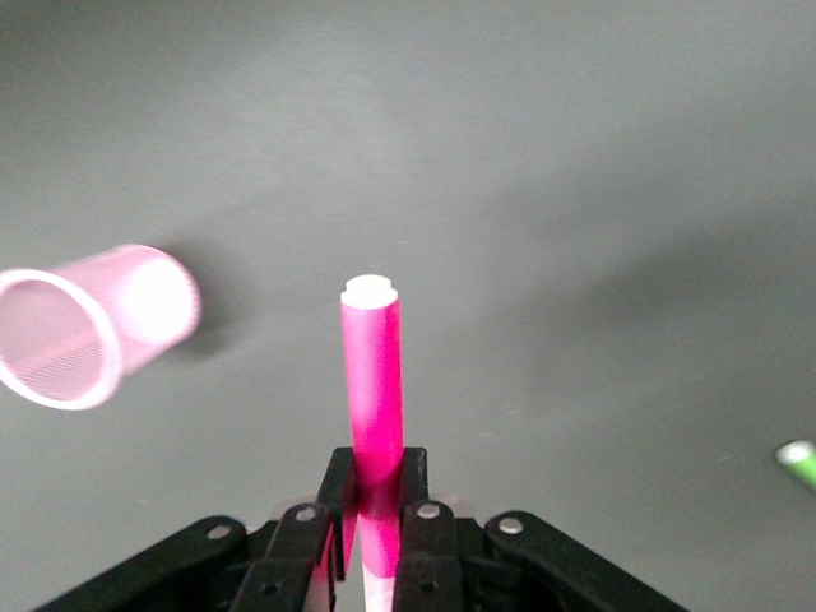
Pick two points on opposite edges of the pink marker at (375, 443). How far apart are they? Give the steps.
Real size ≈ 1.4 cm
Endpoints: (353, 444), (401, 442)
Apparent size = √((401 − 353)² + (444 − 442)²) = 48 px
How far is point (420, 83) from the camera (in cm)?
31.1
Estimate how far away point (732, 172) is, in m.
0.302
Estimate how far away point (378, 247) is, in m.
0.349
